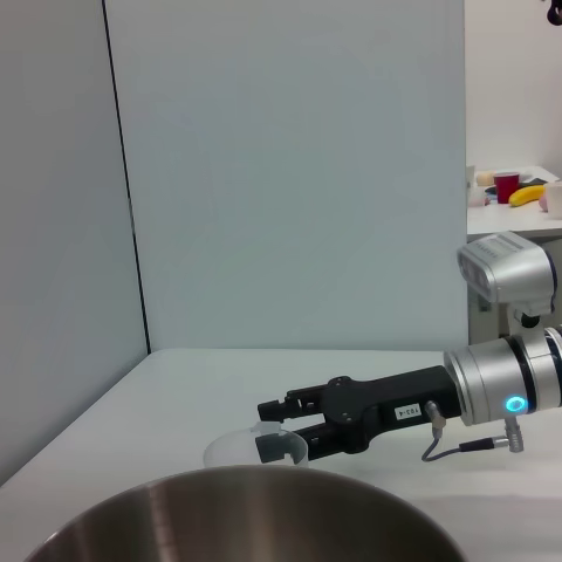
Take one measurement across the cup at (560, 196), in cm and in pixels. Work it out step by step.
Actual size ≈ 8.8 cm
Edge pixels: (560, 182), (560, 218)
Size in the image = 218 - 182 = 36 px
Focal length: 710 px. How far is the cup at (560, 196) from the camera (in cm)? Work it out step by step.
Distance from the camera = focal length * actual size / size in the image = 710 * 8.8 / 36 = 173.6 cm
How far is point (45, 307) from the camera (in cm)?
70.8
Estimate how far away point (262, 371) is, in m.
0.83
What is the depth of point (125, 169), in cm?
87.8
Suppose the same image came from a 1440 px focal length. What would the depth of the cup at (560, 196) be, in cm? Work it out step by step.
Distance from the camera = focal length * actual size / size in the image = 1440 * 8.8 / 36 = 352.0 cm
